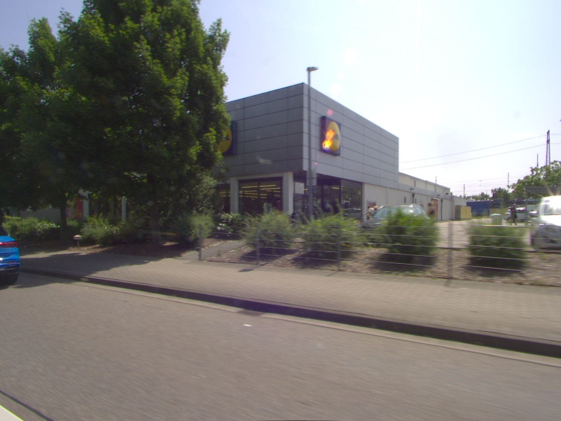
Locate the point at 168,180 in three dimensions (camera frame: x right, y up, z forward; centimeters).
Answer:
(-474, 122, 1488)

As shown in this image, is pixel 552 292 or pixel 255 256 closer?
pixel 552 292

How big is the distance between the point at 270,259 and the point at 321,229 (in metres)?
1.93

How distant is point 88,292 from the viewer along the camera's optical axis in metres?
7.53

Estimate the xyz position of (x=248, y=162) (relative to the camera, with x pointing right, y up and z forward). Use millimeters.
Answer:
(-1932, 2749, 20878)

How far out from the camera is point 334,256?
9323 mm

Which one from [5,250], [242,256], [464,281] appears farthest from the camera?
[242,256]

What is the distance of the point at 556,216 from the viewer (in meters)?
9.08

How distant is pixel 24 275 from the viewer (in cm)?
766

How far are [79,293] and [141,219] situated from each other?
1301 centimetres

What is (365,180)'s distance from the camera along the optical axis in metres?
25.0

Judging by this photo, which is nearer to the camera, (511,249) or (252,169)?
(511,249)

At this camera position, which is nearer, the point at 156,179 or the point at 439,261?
the point at 439,261

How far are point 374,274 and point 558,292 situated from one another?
342 centimetres

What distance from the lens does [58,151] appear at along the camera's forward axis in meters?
11.7

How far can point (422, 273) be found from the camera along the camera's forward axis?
7.50 metres

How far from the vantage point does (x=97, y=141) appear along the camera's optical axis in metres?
12.3

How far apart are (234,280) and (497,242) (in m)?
5.71

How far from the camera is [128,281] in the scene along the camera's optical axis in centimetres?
811

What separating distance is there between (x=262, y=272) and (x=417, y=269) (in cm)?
372

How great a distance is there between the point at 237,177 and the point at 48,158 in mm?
11120

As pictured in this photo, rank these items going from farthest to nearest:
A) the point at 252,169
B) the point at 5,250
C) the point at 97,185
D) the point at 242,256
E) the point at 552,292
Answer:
the point at 252,169
the point at 97,185
the point at 242,256
the point at 5,250
the point at 552,292

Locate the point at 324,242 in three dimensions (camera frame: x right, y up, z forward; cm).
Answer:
(118, -84, 926)
